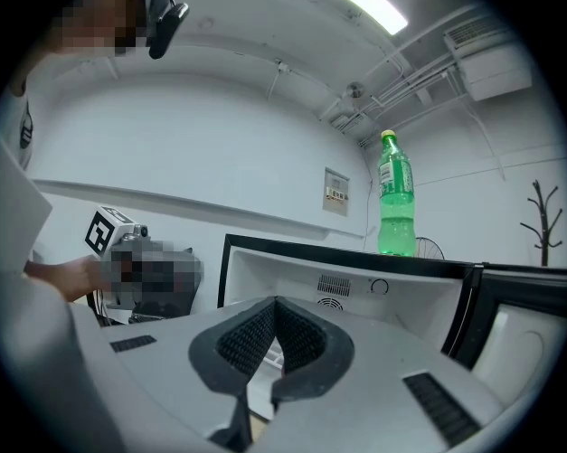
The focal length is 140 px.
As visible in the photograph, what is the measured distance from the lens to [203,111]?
1008mm

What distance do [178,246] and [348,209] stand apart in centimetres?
191.7

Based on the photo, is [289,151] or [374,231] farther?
[374,231]

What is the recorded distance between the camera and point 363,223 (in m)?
1.741

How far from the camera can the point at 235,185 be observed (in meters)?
1.146

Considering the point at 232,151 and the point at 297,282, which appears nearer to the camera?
the point at 297,282

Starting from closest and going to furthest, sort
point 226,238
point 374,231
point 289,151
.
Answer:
point 226,238, point 289,151, point 374,231

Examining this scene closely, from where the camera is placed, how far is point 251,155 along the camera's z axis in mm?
1212

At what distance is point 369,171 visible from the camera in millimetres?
1863

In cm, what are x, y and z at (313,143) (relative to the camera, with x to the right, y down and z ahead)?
(37.1, -102.7, 151.9)

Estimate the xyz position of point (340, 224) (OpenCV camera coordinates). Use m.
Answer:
(0.693, -0.023, 1.590)

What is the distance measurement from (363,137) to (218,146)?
2.114 metres

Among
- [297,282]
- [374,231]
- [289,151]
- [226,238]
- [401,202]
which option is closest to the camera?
[401,202]

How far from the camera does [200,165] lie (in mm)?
1018

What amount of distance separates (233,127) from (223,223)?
3.157 feet

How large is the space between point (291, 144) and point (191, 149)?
1.026 meters

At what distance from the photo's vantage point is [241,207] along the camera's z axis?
45.78 inches

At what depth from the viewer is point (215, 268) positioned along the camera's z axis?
113.5cm

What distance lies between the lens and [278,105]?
135.8 centimetres

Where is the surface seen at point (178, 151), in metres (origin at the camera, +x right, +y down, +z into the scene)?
(-0.916, -0.667, 0.930)

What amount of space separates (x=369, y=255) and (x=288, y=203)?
4.016 feet

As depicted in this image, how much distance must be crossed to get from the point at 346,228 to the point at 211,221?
1.527 m

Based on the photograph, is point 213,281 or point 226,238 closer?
point 226,238
